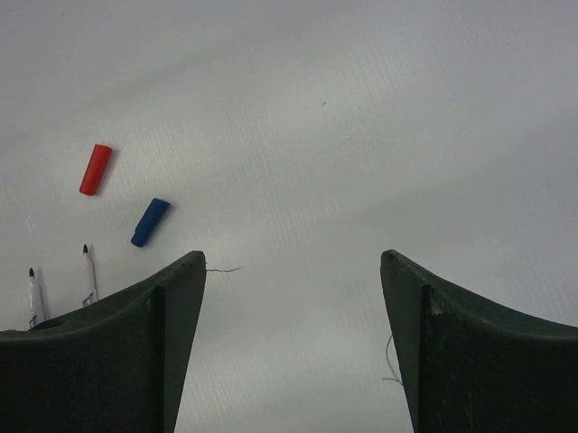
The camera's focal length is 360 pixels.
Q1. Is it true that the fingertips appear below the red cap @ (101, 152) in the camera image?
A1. Yes.

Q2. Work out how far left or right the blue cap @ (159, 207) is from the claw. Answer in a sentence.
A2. The off-center distance of the blue cap @ (159, 207) from the gripper centerline is 101mm left.

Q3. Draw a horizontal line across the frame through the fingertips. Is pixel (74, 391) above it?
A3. No.

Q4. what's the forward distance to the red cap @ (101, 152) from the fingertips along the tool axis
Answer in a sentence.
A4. The red cap @ (101, 152) lies ahead of the gripper tips, along the gripper axis, by 131mm.

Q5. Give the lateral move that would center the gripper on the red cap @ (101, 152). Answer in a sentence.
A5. Taken left-right from the claw, the red cap @ (101, 152) is located 149mm left.

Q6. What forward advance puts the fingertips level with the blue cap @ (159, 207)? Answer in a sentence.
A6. Ignoring sideways offset, the blue cap @ (159, 207) is ahead of the fingertips along the gripper's pointing direction by 95mm.

